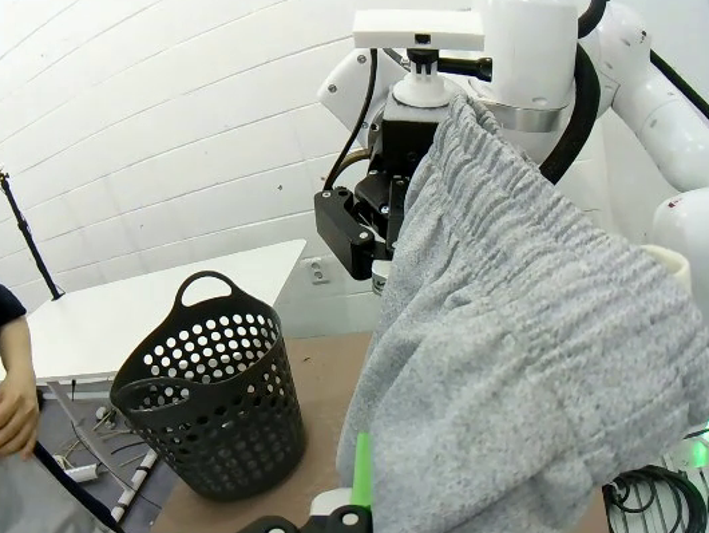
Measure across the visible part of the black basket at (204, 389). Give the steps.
Actual size ~ 27.9 cm
Opposite edges: (148, 337), (303, 450)
Apparent size = sqrt((303 - 148)**2 + (450 - 337)**2) = 192 px
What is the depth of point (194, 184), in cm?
197.0
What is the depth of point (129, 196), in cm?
207.2
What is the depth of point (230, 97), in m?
1.762
